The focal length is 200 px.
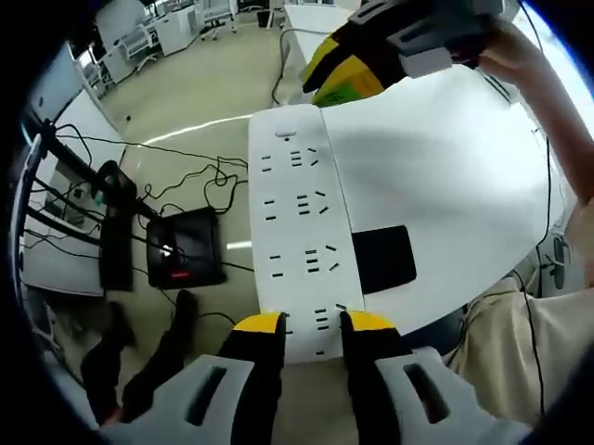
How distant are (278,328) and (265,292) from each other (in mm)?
42

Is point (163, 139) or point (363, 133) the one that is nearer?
point (363, 133)

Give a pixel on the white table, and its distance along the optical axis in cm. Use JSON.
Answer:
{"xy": [445, 177], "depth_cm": 18.8}

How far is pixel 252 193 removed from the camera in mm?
148

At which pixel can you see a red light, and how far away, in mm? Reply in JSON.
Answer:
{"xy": [180, 274], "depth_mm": 741}

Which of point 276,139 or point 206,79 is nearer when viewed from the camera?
point 276,139

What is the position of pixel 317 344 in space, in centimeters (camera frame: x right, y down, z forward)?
(0.5, 8.5, 11.6)

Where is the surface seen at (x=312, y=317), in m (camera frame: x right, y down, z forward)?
(0.001, 0.065, 0.122)

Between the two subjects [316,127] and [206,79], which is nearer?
[316,127]

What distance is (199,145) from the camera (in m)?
1.011

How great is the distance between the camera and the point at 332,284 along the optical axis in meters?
0.129

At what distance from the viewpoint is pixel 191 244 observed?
30.97 inches

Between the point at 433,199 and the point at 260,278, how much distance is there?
0.183 metres

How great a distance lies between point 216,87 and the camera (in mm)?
1203

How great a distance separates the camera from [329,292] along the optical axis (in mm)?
127

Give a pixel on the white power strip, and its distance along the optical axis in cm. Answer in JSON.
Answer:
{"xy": [302, 232], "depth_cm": 13.9}

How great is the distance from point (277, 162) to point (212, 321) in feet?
2.994

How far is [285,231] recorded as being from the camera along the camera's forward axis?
0.140m

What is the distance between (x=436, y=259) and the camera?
156 millimetres

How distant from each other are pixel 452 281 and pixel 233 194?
977 millimetres
